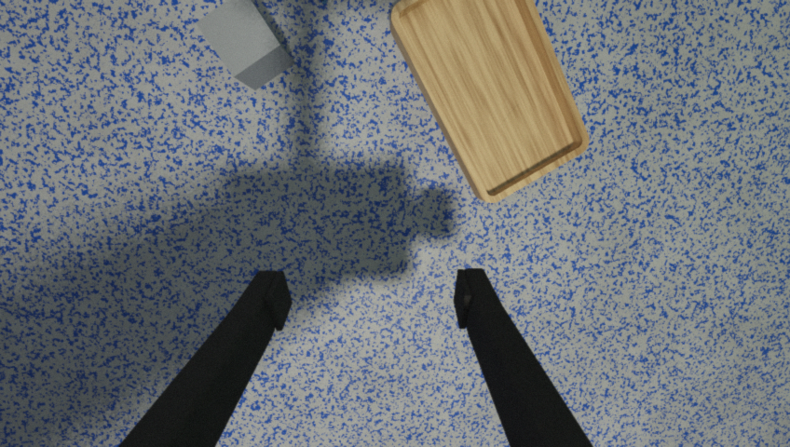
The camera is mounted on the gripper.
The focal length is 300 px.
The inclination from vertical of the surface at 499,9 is 90 degrees.
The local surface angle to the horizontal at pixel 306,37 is 0 degrees.
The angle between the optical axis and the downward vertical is 12 degrees.
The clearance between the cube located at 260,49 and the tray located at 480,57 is 5.7 centimetres.
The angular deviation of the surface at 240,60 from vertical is 90 degrees.
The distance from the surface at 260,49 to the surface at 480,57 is 11.6 centimetres.
